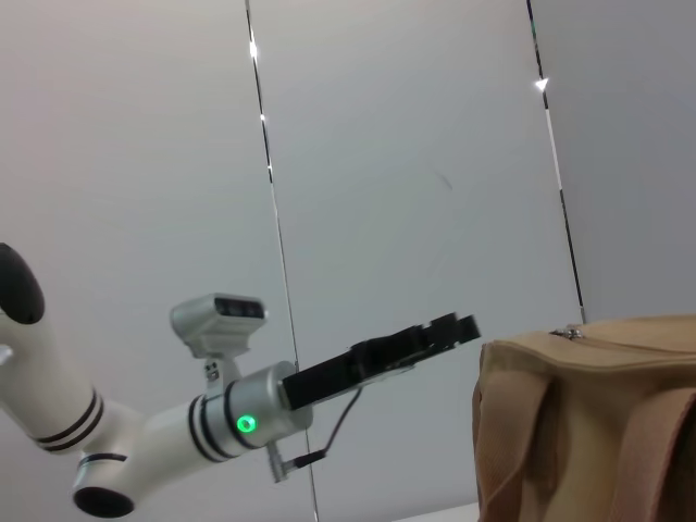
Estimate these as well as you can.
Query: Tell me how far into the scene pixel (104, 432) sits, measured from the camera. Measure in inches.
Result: 20.4 inches, roughly.
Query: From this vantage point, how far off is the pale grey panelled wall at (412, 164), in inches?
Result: Roughly 36.1 inches from the viewpoint.
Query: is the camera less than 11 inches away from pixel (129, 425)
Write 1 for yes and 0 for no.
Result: 0
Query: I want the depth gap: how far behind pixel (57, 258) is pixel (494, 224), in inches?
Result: 5.1 inches.
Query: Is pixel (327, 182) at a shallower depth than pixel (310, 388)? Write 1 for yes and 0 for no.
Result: 0
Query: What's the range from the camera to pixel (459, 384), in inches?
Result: Somewhere near 35.2 inches.
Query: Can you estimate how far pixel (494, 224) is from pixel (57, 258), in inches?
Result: Estimated: 22.6 inches.
